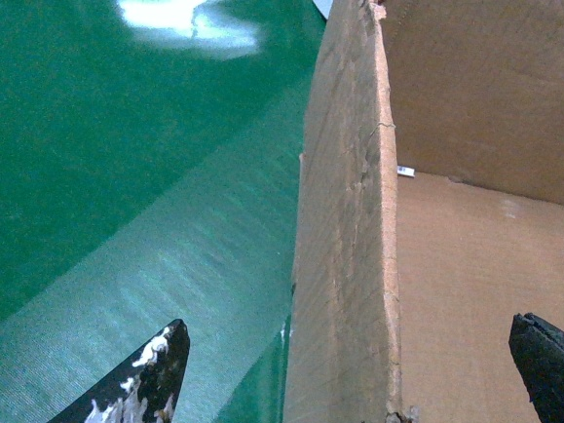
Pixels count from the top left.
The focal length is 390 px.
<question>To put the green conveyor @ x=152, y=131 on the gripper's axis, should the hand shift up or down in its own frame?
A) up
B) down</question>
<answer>B)</answer>
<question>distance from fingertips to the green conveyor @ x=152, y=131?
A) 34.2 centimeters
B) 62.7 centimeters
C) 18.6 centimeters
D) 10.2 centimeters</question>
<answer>A)</answer>
